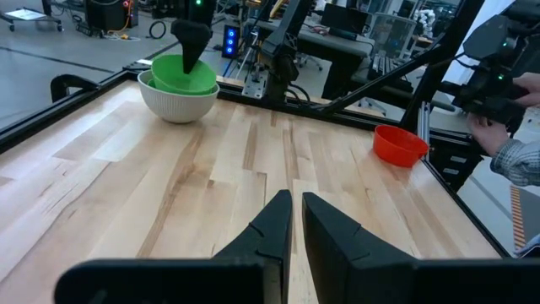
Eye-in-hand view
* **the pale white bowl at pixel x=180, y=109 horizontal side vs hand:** left
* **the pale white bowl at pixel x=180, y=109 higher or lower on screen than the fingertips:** higher
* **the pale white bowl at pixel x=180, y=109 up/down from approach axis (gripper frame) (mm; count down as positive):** 34
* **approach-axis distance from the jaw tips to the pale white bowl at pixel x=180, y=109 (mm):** 389
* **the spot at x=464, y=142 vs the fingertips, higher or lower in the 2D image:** higher
